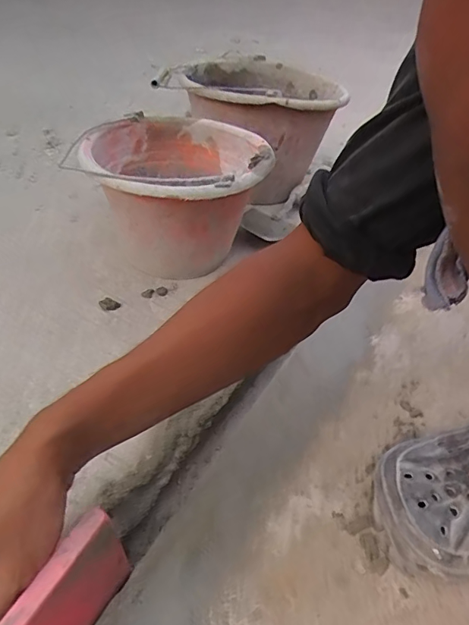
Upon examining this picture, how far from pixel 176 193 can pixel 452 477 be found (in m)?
0.39

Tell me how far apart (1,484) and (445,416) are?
41.4 cm

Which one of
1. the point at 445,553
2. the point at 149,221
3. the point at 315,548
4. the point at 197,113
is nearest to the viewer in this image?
the point at 445,553

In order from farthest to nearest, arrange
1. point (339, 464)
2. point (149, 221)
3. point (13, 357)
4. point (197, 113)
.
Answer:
point (197, 113), point (149, 221), point (13, 357), point (339, 464)

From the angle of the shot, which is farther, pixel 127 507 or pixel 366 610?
pixel 127 507

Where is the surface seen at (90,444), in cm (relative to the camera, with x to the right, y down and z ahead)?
(-9.5, 8.7, 30.8)

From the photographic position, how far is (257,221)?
0.80 meters

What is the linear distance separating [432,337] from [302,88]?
1.969 feet

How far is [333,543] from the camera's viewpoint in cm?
37.7

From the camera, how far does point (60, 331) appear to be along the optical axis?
551 millimetres

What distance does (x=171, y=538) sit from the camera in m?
0.38

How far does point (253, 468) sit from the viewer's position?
1.438 feet

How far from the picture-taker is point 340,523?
0.39 meters

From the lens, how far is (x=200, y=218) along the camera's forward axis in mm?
581

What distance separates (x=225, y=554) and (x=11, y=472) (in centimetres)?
18.1

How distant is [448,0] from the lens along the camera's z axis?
5.35 inches

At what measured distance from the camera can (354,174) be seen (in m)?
0.31

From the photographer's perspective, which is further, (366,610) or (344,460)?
(344,460)

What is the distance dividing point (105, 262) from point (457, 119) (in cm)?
58.6

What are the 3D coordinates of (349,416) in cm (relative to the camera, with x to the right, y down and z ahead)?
(11.9, 10.8, 48.5)

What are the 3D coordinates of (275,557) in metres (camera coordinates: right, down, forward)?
(0.032, 0.193, 0.368)

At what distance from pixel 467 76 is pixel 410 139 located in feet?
0.46

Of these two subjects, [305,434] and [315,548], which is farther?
[305,434]
